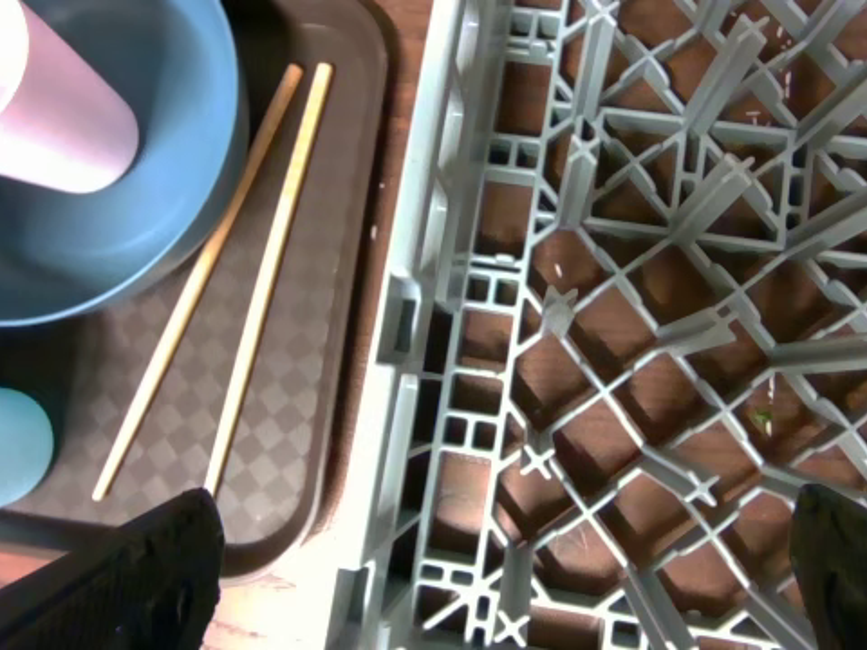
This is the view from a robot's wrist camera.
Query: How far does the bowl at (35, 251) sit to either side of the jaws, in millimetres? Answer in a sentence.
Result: The side offset from the fingertips to the bowl at (35, 251) works out to 241 millimetres left.
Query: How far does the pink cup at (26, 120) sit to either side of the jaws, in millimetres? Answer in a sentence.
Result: The side offset from the fingertips to the pink cup at (26, 120) works out to 188 millimetres left.
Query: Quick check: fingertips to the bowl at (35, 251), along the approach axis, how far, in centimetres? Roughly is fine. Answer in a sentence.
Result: Looking down the gripper's axis, the fingertips are behind the bowl at (35, 251) by 22 centimetres.
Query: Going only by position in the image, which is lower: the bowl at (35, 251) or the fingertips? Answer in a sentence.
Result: The fingertips are lower in the image.
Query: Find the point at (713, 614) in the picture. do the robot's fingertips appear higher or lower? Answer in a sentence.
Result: The robot's fingertips are higher in the picture.
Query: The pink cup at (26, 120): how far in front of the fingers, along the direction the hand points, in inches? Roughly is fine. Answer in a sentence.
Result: Looking down the gripper's axis, the fingertips are behind the pink cup at (26, 120) by 7 inches.
